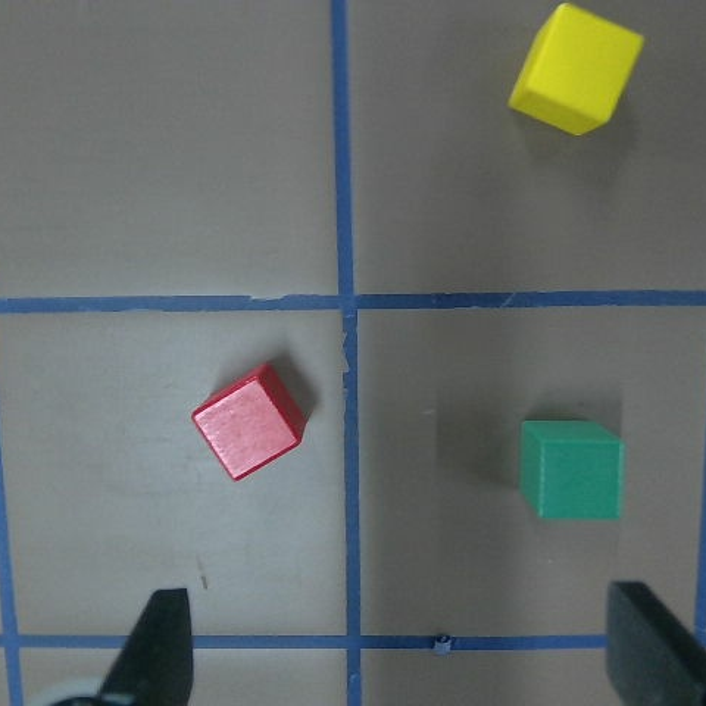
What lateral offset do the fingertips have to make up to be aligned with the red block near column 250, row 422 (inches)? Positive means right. -2.7
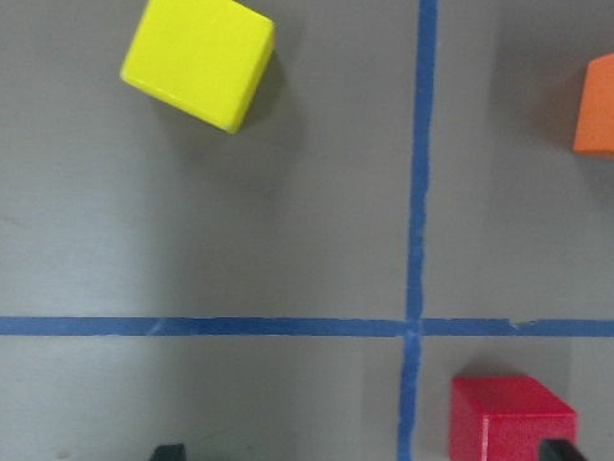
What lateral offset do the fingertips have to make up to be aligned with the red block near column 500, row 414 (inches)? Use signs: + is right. 3.0
